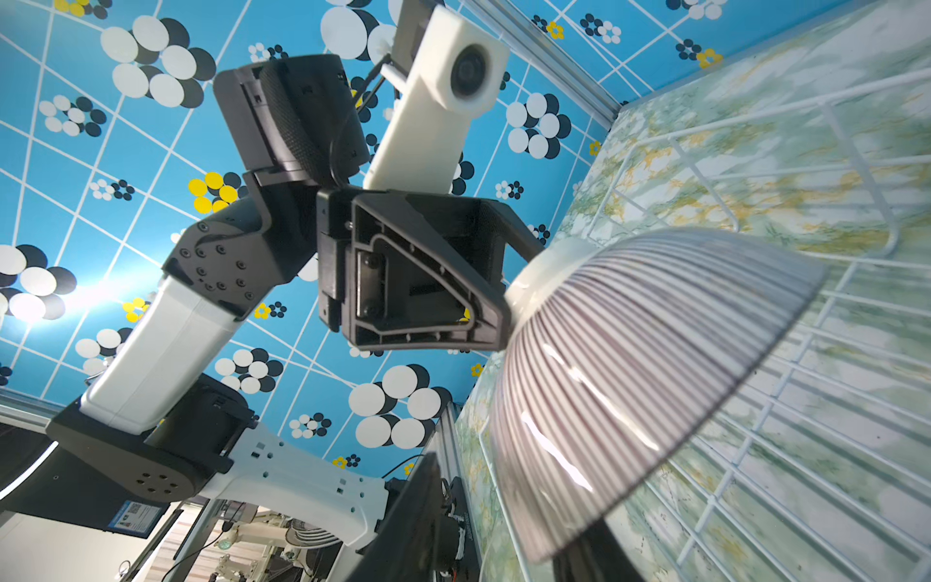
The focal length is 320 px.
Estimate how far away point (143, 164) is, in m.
0.558
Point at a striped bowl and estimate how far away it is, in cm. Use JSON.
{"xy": [641, 342], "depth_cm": 6.2}
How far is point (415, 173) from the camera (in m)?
0.173
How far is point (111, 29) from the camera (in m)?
0.512
